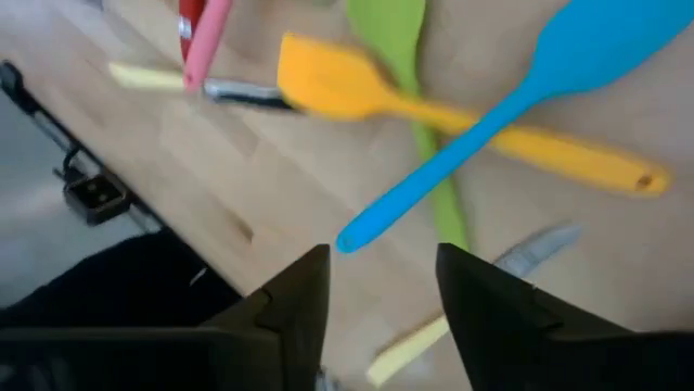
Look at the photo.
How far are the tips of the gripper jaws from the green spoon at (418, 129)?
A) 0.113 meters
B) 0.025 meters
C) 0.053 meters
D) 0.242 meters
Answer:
A) 0.113 meters
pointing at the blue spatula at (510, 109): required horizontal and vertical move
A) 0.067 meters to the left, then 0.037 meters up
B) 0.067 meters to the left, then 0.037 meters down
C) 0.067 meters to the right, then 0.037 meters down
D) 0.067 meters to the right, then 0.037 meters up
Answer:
D) 0.067 meters to the right, then 0.037 meters up
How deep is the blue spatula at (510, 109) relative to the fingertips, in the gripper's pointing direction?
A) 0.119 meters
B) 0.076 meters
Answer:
B) 0.076 meters
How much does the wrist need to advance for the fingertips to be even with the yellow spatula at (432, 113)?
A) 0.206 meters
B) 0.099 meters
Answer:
B) 0.099 meters
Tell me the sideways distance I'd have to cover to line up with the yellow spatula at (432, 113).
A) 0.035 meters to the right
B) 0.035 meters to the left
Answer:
A) 0.035 meters to the right
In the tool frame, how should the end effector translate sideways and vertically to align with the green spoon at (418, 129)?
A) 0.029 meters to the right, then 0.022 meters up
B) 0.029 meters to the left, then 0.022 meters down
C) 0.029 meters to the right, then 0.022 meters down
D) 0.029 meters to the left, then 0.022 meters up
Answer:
A) 0.029 meters to the right, then 0.022 meters up
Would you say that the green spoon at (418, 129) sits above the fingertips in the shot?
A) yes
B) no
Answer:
A) yes
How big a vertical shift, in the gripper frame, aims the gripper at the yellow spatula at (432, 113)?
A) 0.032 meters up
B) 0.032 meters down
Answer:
A) 0.032 meters up
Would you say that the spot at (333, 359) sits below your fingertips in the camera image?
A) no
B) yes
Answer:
B) yes
